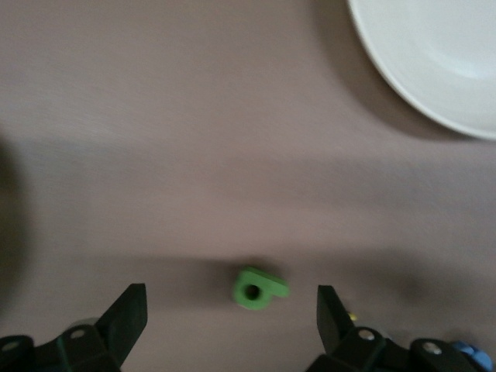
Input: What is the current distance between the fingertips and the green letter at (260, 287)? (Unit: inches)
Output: 1.3 in away.
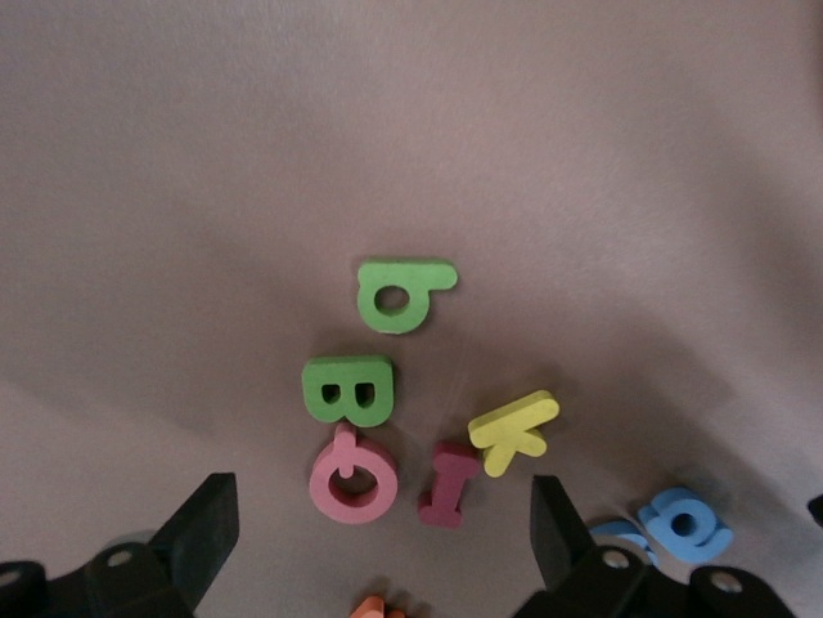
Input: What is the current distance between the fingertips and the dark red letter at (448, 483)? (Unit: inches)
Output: 1.2 in away.
